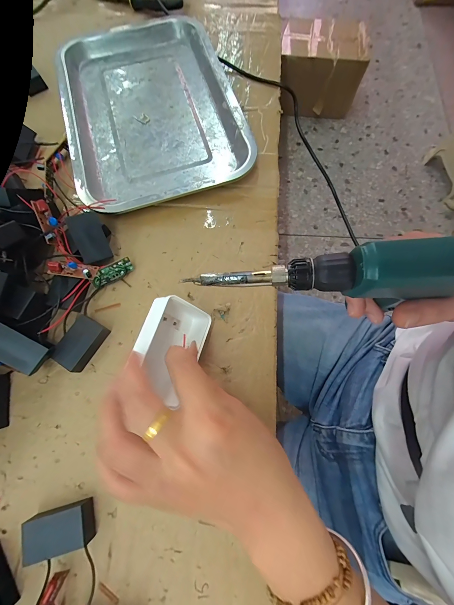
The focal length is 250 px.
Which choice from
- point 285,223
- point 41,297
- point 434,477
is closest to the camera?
point 434,477

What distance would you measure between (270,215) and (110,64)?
34.2 centimetres

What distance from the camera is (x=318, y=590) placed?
0.450ft

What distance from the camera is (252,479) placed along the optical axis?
0.136 meters

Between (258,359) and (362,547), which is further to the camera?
(362,547)

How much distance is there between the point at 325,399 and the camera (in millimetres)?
369

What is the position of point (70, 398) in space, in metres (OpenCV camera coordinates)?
(-0.149, 0.092, 0.238)

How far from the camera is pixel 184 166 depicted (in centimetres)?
30.6

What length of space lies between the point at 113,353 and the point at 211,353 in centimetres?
9.7

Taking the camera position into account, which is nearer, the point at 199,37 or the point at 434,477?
the point at 434,477

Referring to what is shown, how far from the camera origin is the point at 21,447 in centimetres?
22.6

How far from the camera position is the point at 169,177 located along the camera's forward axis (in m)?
0.304

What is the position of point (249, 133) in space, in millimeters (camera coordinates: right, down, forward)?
(26, -201, 296)

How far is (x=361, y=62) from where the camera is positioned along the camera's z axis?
3.731 feet

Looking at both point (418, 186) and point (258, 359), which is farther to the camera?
point (418, 186)

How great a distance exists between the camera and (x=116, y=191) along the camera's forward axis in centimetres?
30.0

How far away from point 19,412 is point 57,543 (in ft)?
0.370

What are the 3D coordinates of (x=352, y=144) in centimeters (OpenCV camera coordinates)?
(68.1, -86.1, 135.5)

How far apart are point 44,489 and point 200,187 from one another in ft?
1.054

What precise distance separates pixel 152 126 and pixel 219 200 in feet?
0.476

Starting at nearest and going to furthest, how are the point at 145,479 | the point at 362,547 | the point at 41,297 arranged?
1. the point at 145,479
2. the point at 41,297
3. the point at 362,547

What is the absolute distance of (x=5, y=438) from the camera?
0.747 feet

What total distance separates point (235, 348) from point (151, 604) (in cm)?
20.6
